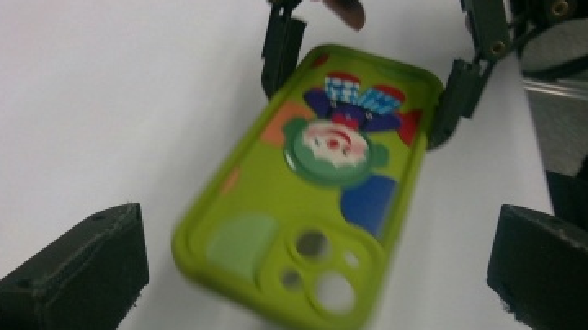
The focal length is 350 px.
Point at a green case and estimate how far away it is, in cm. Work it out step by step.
Pixel: (289, 229)
Edge pixels: (234, 150), (402, 218)
Size in the image = √((402 - 234)² + (218 - 150)²) = 181 px
Physical size ≈ 7.1 cm
Depth = focal length · physical size / size in the image = 350 · 7.1 / 181 = 13.7 cm
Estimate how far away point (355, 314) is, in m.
0.108
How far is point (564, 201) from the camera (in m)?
0.321
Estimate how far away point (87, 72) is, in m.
0.283
